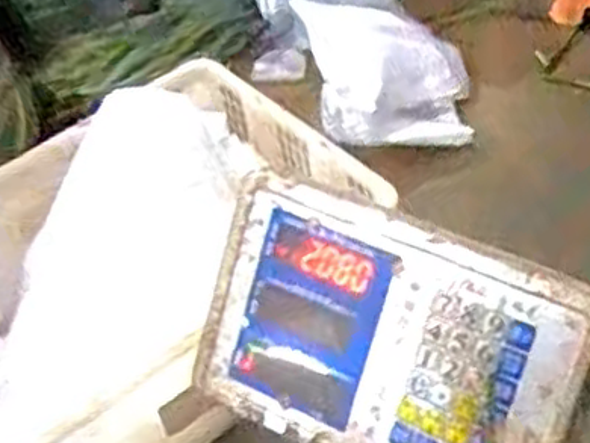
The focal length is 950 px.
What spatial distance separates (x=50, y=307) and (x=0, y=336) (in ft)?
0.25

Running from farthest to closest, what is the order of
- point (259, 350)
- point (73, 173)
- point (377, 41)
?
point (377, 41) > point (73, 173) > point (259, 350)

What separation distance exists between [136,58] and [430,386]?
1.02m

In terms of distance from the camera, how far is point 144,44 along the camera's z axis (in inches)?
57.05

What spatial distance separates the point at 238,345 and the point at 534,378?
0.641 ft

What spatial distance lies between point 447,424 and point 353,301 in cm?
9.4

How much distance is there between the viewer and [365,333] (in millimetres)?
551

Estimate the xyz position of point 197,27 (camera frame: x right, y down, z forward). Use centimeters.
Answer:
(-13.3, -27.6, 146.9)

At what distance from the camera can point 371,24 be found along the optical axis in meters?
1.35

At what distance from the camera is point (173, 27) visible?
57.63 inches

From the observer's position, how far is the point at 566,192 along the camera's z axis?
1.13m

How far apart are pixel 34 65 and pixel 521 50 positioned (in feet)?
2.27

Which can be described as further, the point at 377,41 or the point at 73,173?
the point at 377,41

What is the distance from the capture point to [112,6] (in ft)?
4.65

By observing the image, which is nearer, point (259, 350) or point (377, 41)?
point (259, 350)

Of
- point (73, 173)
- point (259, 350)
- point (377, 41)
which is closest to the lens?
point (259, 350)

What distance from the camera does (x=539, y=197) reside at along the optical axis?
3.736 feet

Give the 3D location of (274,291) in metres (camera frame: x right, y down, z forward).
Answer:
(-0.011, 0.043, 0.589)

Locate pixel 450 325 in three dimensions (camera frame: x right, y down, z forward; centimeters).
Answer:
(8.5, 5.7, 51.8)

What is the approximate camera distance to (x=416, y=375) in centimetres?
53.0

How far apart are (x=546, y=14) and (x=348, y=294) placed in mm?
1054

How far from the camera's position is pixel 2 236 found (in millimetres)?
1066
